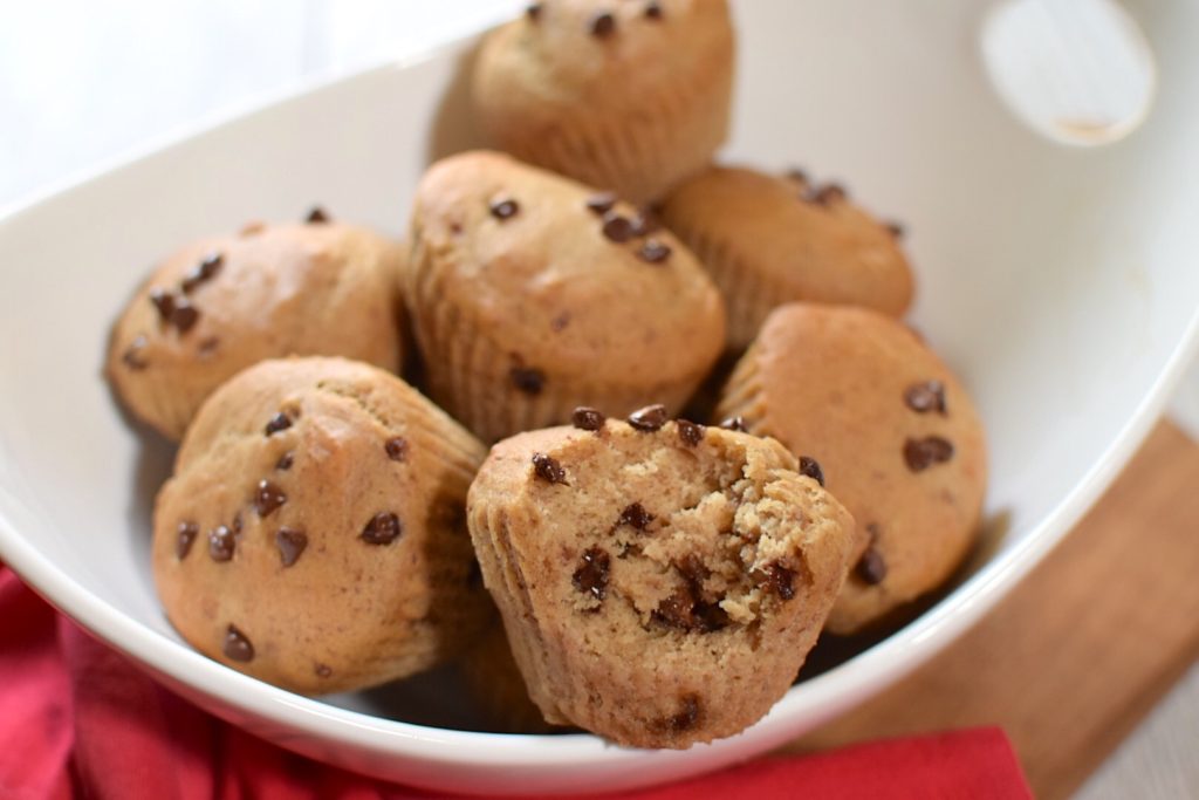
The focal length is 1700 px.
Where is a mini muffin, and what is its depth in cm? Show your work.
Location: (655, 571)
Edge pixels: (467, 517), (824, 617)
Size in the image = sqrt((824 - 467)**2 + (617 - 517)**2) = 371 px
Actual size ~ 5.8 cm
Depth = focal length * actual size / size in the image = 1700 * 5.8 / 371 = 26.6 cm
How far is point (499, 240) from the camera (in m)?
0.323
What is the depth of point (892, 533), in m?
0.311
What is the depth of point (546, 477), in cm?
26.5
